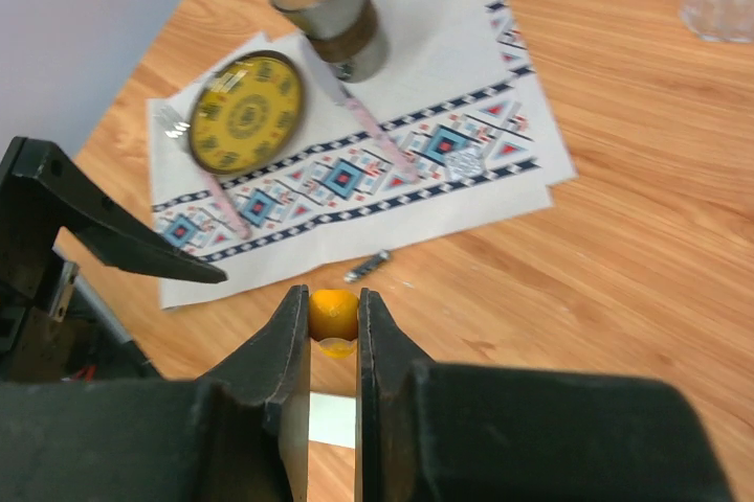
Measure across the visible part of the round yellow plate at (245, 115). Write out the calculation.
Actual size ≈ 14.8 cm
Opposite edges: (202, 168), (289, 60)
Size in the image = sqrt((289 - 202)^2 + (168 - 60)^2) = 139 px
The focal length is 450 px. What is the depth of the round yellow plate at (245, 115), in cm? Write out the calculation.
Depth = focal length * actual size / size in the image = 450 * 14.8 / 139 = 47.9 cm
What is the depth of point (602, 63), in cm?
34.9
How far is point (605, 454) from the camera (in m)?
0.03
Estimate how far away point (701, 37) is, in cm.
32.3
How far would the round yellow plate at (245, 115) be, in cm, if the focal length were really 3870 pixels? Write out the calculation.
Depth = focal length * actual size / size in the image = 3870 * 14.8 / 139 = 412.1 cm
